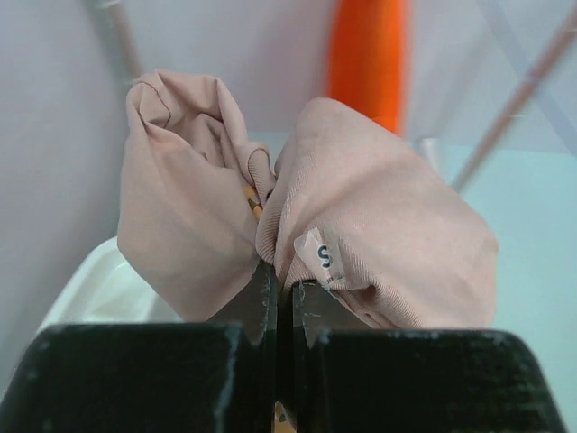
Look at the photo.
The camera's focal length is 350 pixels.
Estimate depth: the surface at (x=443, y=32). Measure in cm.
Approx. 62 cm
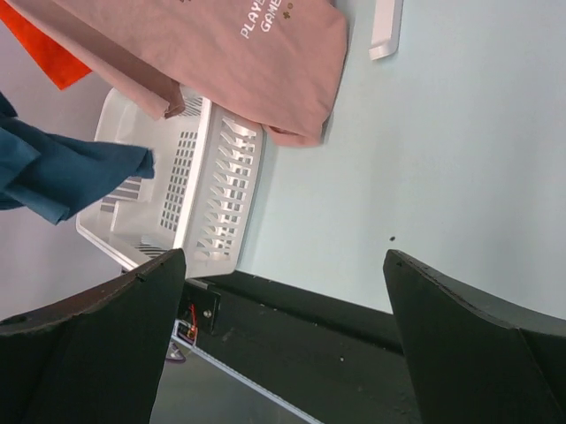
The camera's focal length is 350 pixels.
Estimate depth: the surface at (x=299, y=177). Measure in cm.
Approx. 54 cm
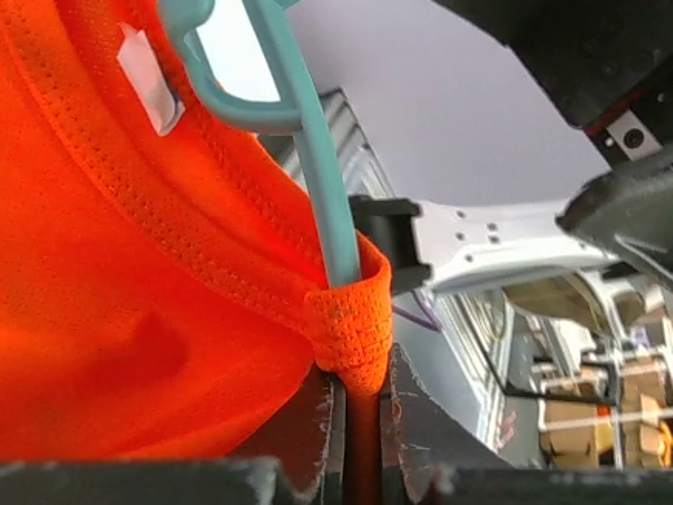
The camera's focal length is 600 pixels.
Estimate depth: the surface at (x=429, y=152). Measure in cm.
Approx. 75 cm
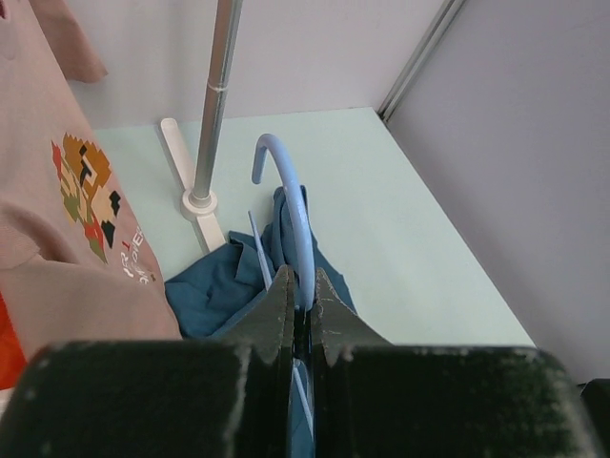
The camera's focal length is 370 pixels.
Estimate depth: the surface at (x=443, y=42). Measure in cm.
Approx. 79 cm
